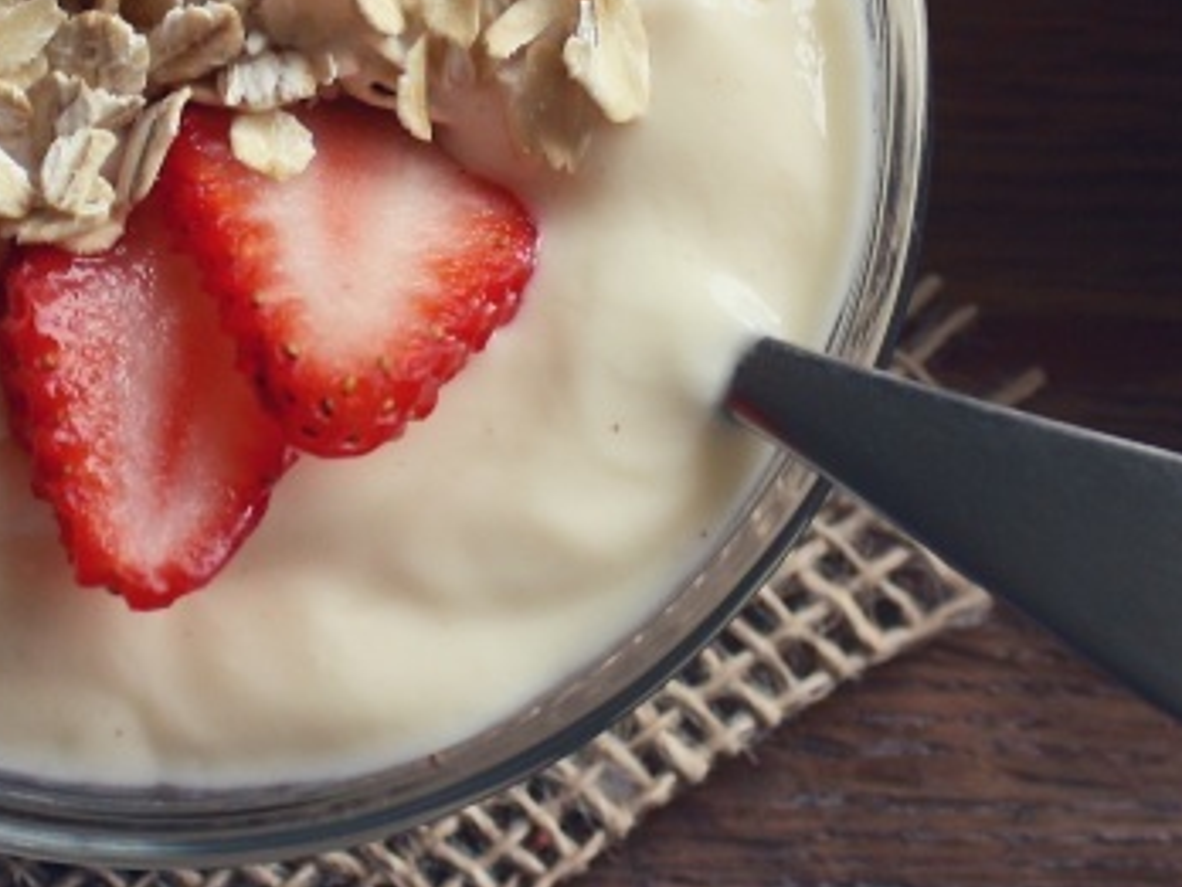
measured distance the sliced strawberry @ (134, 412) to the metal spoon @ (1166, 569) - 8.0 cm
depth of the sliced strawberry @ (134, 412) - 30.2 cm
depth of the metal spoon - 28.3 cm
